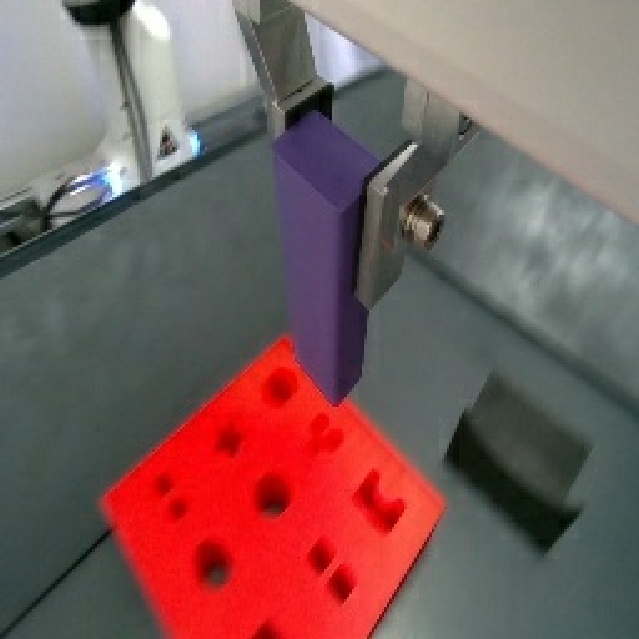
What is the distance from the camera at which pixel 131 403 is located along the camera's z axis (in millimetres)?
408

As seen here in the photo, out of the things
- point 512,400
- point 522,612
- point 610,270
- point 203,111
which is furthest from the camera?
point 203,111

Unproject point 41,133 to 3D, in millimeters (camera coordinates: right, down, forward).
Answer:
(-571, -299, 816)

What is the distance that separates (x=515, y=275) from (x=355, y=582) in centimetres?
42.6

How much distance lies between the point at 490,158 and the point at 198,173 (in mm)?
447

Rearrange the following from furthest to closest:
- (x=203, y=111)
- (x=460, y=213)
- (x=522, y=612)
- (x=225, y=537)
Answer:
1. (x=203, y=111)
2. (x=460, y=213)
3. (x=522, y=612)
4. (x=225, y=537)

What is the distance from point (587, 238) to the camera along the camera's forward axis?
0.545 meters

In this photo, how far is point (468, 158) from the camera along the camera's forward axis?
2.060 ft

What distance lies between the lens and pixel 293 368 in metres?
0.453

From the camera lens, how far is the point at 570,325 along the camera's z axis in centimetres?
54.4

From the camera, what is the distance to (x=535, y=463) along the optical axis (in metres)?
0.453

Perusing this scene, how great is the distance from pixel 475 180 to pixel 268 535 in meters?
0.511

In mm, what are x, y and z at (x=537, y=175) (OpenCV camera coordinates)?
(339, -165, 581)

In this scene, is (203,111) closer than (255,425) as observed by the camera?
No

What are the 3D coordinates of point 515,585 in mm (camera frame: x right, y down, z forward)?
(203, 197, 385)

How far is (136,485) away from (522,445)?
0.430 m

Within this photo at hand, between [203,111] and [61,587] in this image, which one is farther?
[203,111]

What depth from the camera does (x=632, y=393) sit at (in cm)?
50.6

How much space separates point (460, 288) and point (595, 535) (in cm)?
30.4

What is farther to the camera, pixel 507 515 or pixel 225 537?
pixel 507 515

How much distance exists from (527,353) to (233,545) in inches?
17.68

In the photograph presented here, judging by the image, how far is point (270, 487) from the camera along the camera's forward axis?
394 millimetres

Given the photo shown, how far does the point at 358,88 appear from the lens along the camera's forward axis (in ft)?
2.022
